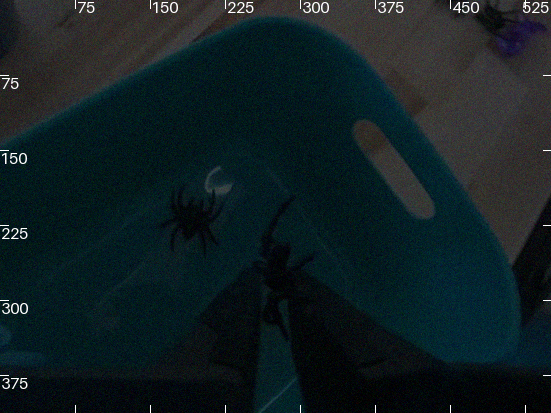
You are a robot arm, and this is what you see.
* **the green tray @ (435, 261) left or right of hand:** Right
